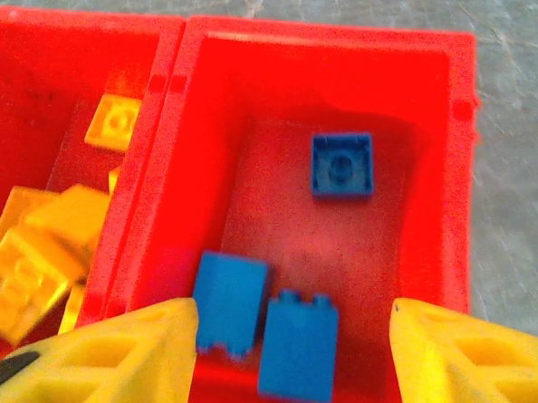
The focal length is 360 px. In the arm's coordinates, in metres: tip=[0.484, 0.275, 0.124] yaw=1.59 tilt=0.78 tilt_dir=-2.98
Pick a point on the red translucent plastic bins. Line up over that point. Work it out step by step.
Red translucent plastic bins: pixel (456, 150)
Spot straight below the gripper: (315, 308)
Offset right in the image ≈ 0.055 m
Offset up in the image ≈ 0.054 m
Image right, in the arm's axes = (cos(yaw), sin(yaw)) = (cos(1.59), sin(1.59)) = (-0.019, 1.000)
Image up, in the arm's axes = (-sin(yaw), cos(yaw)) = (-1.000, -0.019)
Move = offset right * image right + offset up * image up = 0.055 * (-0.019, 1.000) + 0.054 * (-1.000, -0.019) = (-0.055, 0.054) m
Goal = tip + move = (0.484, 0.275) + (-0.055, 0.054) = (0.429, 0.329) m
Distance to move = sqrt((-0.055)^2 + 0.054^2) = 0.077 m
Lined up already (within 0.02 m)? 0.077 >= 0.02, so no
